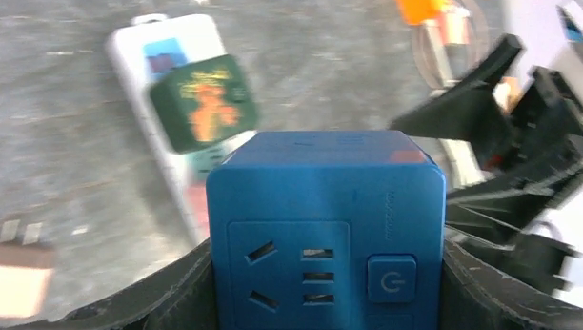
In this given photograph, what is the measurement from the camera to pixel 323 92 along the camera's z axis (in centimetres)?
46.1

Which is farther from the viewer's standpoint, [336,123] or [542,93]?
[336,123]

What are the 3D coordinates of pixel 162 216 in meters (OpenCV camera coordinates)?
(-0.107, 0.043, 0.358)

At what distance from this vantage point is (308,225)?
0.10 meters

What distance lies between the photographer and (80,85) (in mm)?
329

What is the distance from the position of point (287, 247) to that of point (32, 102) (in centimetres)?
28.4

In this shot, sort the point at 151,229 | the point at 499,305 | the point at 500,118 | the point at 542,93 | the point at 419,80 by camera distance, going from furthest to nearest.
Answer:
the point at 419,80 → the point at 151,229 → the point at 500,118 → the point at 542,93 → the point at 499,305

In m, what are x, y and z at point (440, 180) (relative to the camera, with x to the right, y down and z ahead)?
(0.036, 0.004, 0.096)

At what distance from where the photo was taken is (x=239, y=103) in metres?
0.30

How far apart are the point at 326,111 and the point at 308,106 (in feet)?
0.08

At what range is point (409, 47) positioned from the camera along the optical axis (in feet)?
1.80

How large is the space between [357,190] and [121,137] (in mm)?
289

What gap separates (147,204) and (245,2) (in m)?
0.21

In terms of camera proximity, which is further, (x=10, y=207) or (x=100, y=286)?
(x=100, y=286)

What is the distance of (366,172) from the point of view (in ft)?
0.32

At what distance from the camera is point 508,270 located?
498mm

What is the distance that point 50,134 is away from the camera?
1.037 ft

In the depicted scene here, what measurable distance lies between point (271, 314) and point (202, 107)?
0.668 feet

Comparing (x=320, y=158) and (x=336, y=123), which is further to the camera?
(x=336, y=123)

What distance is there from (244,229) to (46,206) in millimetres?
266

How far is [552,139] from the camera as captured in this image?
0.26 meters

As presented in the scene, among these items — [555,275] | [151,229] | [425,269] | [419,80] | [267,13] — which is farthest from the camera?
[419,80]

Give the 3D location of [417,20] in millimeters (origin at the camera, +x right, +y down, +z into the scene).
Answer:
(168, -192, 538)
